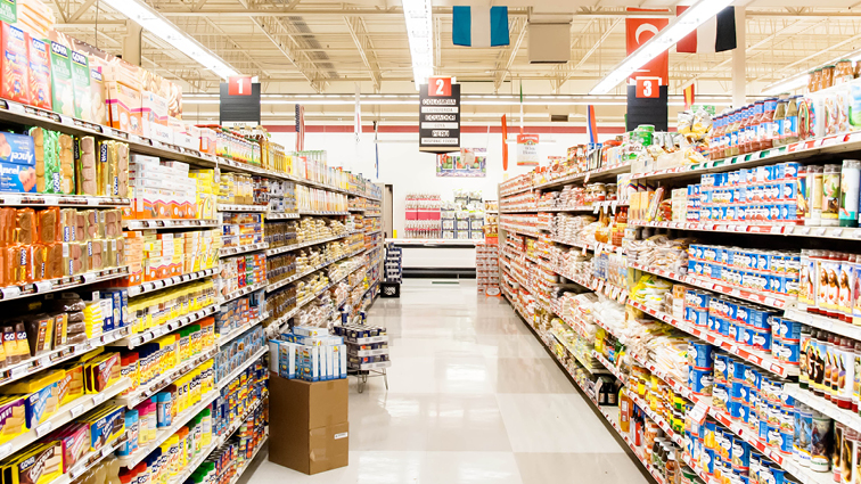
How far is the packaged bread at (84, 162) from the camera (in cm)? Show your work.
Edges: (85, 136), (86, 194)
Real size ≈ 23.8 cm
Apparent size = √((86 - 85)² + (194 - 136)²) = 58 px
Focal length ≈ 550 px
Distance from the camera = focal length · real size / apparent size = 550 · 23.8 / 58 = 225.7 cm
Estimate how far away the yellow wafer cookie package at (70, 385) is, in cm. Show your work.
Edges: (73, 362), (73, 400)
Real size ≈ 15.5 cm
Apparent size = 400 - 362 = 38 px
Distance from the camera = focal length · real size / apparent size = 550 · 15.5 / 38 = 224.3 cm
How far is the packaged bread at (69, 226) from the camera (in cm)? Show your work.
Edges: (68, 208), (68, 241)
Real size ≈ 12.8 cm
Apparent size = 241 - 208 = 33 px
Distance from the camera = focal length · real size / apparent size = 550 · 12.8 / 33 = 213.3 cm
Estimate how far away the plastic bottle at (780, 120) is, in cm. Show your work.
Edges: (781, 95), (777, 146)
Real size ≈ 24.2 cm
Apparent size = √((781 - 777)² + (146 - 95)²) = 51 px
Distance from the camera = focal length · real size / apparent size = 550 · 24.2 / 51 = 261.0 cm
